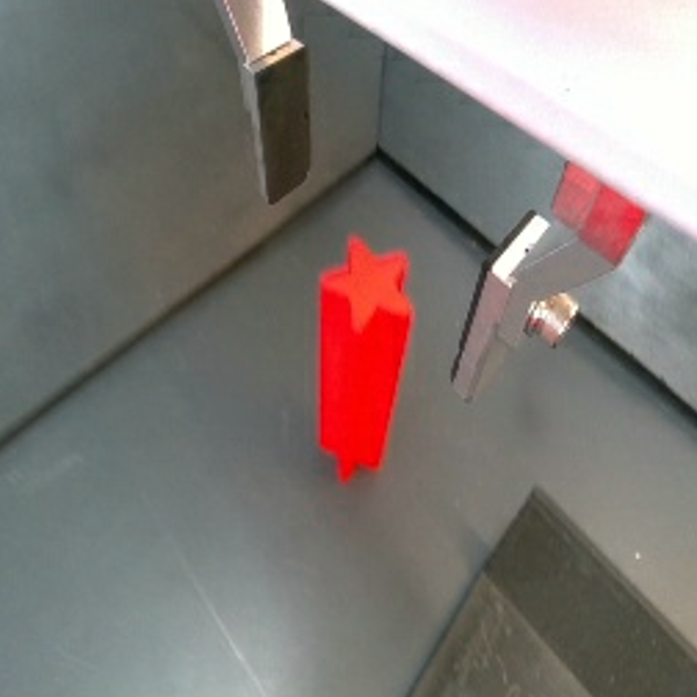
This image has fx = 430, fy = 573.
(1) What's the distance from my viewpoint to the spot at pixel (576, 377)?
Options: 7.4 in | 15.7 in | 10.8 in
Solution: 10.8 in
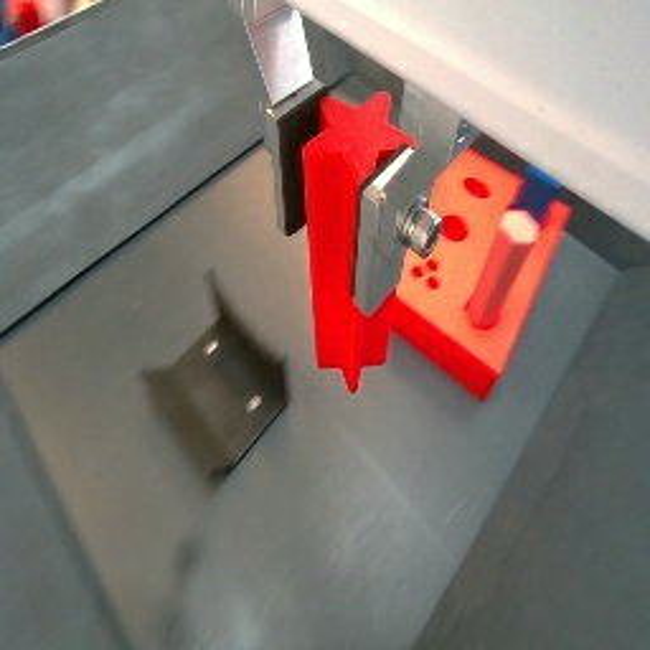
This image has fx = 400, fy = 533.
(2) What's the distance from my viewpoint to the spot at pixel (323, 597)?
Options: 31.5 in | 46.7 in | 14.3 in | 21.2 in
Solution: 14.3 in
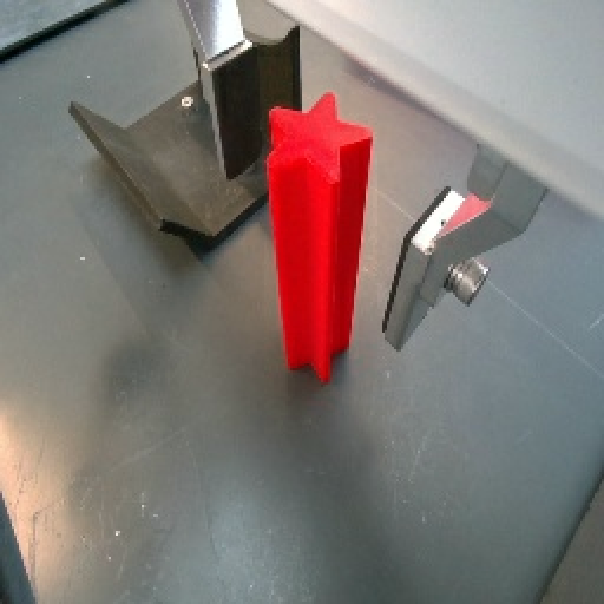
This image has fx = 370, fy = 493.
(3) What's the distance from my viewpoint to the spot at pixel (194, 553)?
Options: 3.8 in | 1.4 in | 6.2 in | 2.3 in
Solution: 6.2 in
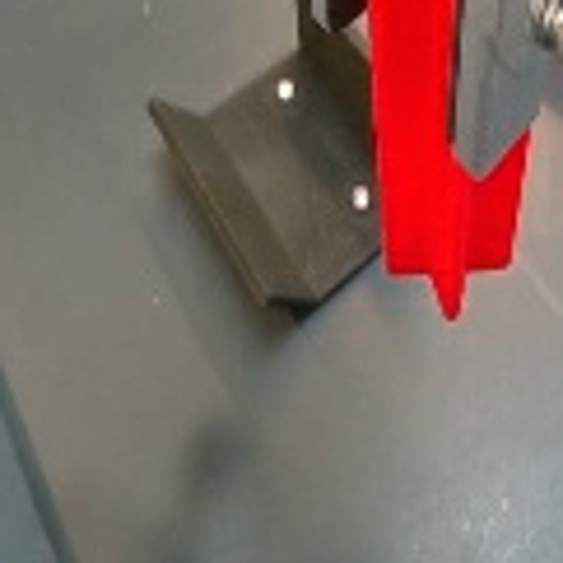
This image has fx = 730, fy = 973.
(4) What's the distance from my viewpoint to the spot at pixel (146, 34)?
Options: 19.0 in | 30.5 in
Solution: 19.0 in
